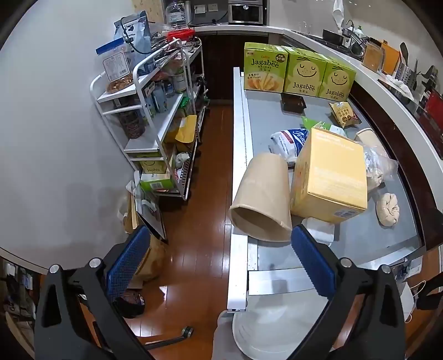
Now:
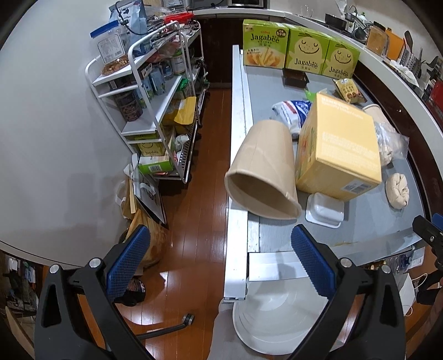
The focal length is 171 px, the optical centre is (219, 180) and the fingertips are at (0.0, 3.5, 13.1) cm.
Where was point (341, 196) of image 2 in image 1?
[332, 220]
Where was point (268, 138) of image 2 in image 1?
[267, 172]
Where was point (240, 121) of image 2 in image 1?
[241, 151]
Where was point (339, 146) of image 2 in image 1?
[329, 180]
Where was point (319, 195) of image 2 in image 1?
[311, 220]
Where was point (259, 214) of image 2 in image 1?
[258, 238]
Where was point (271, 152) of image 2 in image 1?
[269, 186]
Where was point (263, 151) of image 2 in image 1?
[262, 185]
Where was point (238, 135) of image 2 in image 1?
[239, 166]
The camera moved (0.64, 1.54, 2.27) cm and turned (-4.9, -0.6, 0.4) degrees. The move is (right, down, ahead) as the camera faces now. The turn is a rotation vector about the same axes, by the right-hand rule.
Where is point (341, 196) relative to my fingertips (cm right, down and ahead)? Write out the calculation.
Match in image 1: (332, 220)
Lens distortion: too large to triangulate
Depth by eye: about 15.1 cm
Right of the camera: about 13.3 cm
Down from the camera: about 1.7 cm
From the fingertips = (right, down, depth) - fingertips = (13.3, 1.7, 15.1) - (0.0, 3.5, 13.1) = (13.3, -1.8, 2.0) cm
Between the fingers? no
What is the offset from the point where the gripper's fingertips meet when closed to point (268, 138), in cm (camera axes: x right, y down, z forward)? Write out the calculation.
Match in image 1: (267, 172)
Lens distortion: too large to triangulate
Depth by eye: about 15.0 cm
Right of the camera: about 4.6 cm
Down from the camera: about -4.0 cm
From the fingertips = (right, down, depth) - fingertips = (4.6, -4.0, 15.0) - (0.0, 3.5, 13.1) = (4.6, -7.5, 1.9) cm
Between the fingers? no
